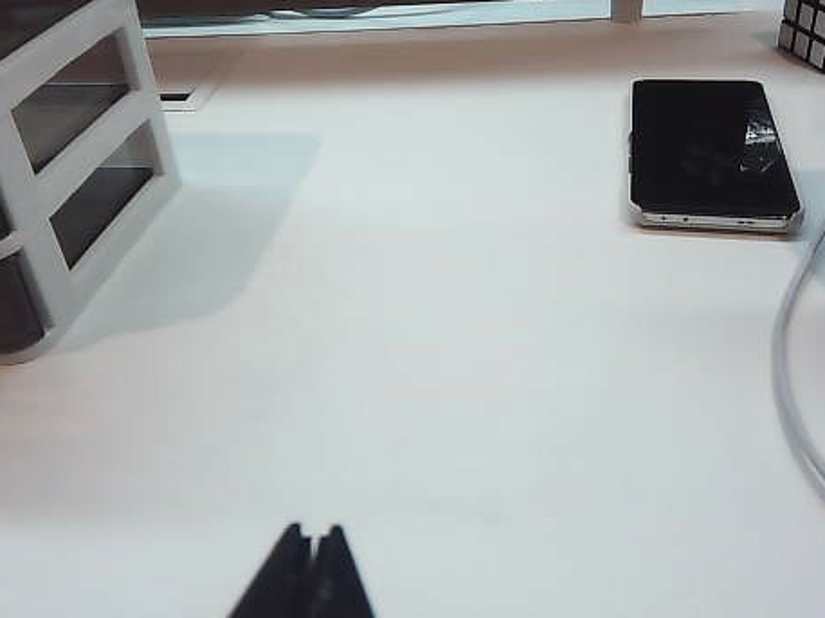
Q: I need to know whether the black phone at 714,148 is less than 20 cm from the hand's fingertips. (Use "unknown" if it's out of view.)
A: No.
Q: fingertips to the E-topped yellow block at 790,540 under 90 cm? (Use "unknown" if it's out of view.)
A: unknown
